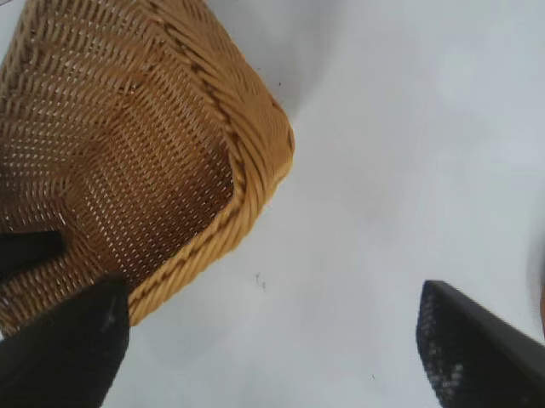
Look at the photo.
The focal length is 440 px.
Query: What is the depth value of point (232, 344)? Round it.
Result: Point (232, 344) lies at roughly 0.36 m from the camera.
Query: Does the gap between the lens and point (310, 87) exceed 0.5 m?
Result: no
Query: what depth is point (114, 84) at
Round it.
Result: From where the picture was taken, point (114, 84) is about 0.31 m away.
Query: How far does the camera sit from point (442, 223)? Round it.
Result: The photo places point (442, 223) at a depth of 0.26 m.
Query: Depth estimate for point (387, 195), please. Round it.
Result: The estimated depth of point (387, 195) from the camera is 0.28 m.
